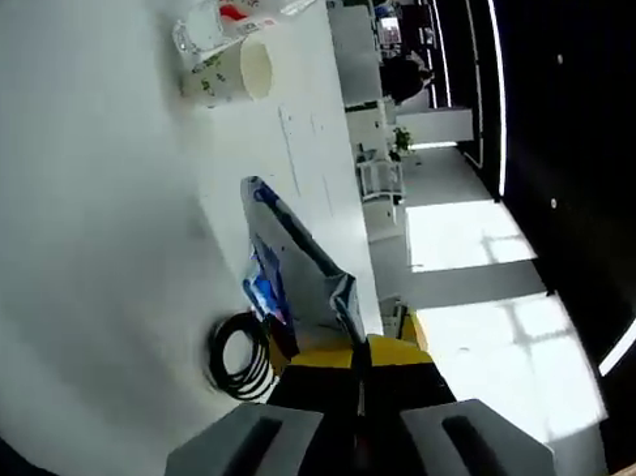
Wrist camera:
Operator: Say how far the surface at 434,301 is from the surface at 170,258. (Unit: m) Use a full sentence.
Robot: The actual distance between the surface at 434,301 and the surface at 170,258 is close to 3.06 meters.
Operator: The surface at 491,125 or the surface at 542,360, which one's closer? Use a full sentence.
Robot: Checking the surface at 542,360 against the surface at 491,125, the one with less depth is the surface at 542,360.
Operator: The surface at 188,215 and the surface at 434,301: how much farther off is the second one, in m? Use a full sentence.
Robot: From the viewpoint, the surface at 434,301 is farther than the surface at 188,215 by approximately 2.59 meters.
